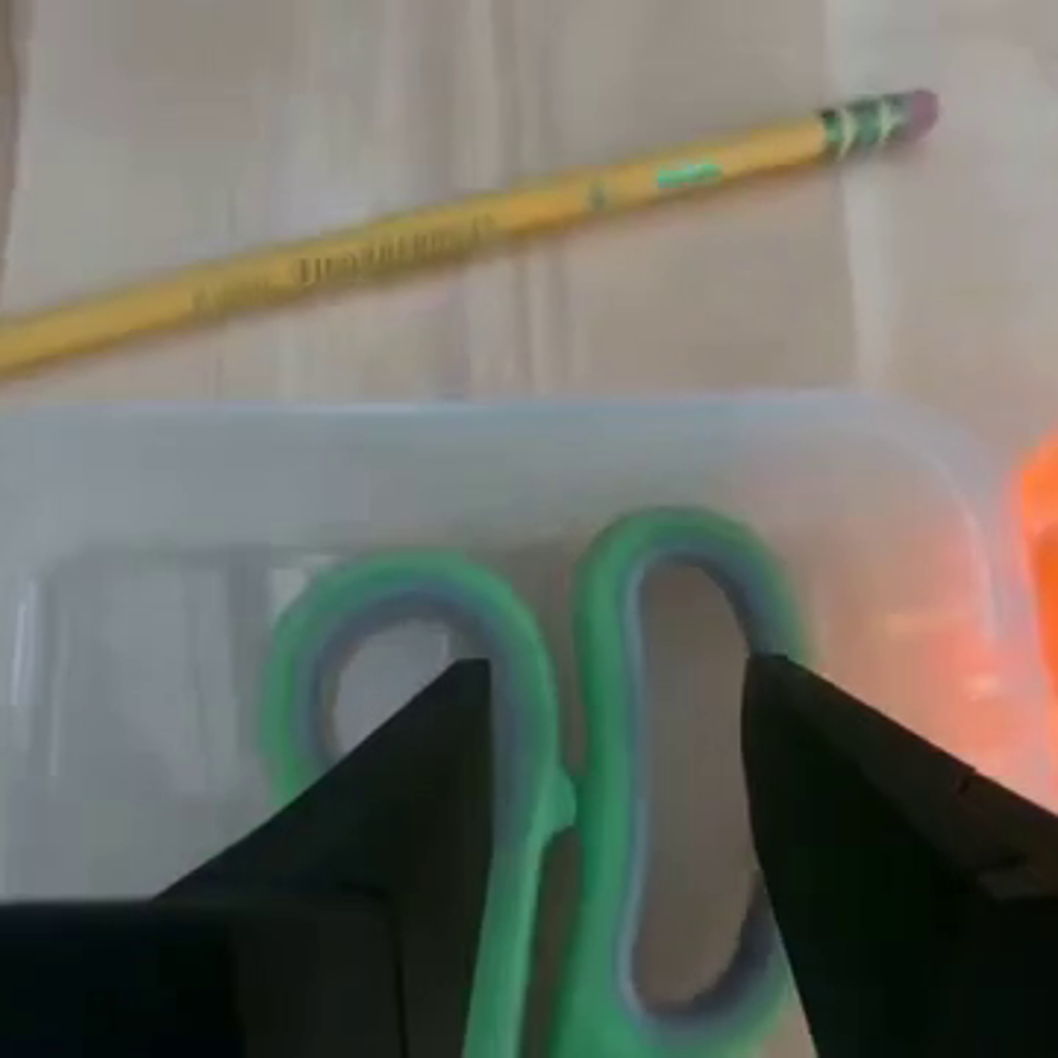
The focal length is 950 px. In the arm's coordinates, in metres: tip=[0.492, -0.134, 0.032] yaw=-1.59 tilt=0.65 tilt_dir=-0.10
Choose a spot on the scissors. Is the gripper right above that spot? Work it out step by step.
Scissors: pixel (551, 747)
Going straight down, the gripper lands at: (597, 706)
Gap right in the picture ~ -0.006 m
Gap up in the picture ~ -0.005 m
Picture right, in the arm's axes = (cos(yaw), sin(yaw)) = (cos(-1.59), sin(-1.59)) = (-0.019, -1.000)
Picture up, in the arm's axes = (-sin(yaw), cos(yaw)) = (1.000, -0.019)
Move = gap right * picture right + gap up * picture up = -0.006 * (-0.019, -1.000) + (-0.005) * (1.000, -0.019) = (-0.005, 0.006) m
New position = tip + move = (0.492, -0.134) + (-0.005, 0.006) = (0.487, -0.128) m
Distance to move = sqrt((-0.005)**2 + 0.006**2) = 0.008 m
Lined up (within 0.02 m)? 0.008 < 0.02, so yes
